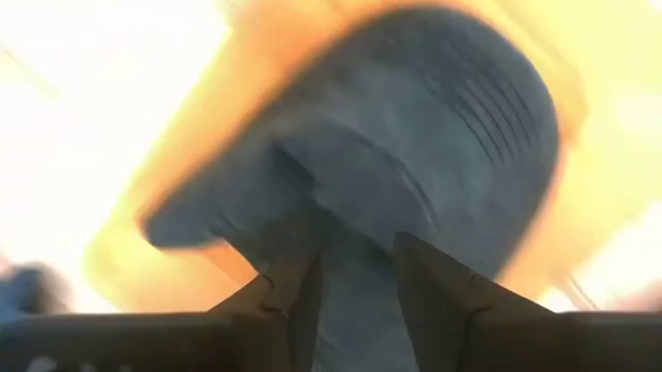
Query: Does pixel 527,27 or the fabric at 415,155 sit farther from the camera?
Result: pixel 527,27
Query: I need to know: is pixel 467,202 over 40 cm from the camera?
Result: no
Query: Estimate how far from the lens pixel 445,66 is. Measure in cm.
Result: 15.8
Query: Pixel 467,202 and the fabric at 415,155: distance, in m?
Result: 0.036
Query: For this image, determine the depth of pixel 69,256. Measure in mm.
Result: 257
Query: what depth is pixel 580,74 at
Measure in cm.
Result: 19.1
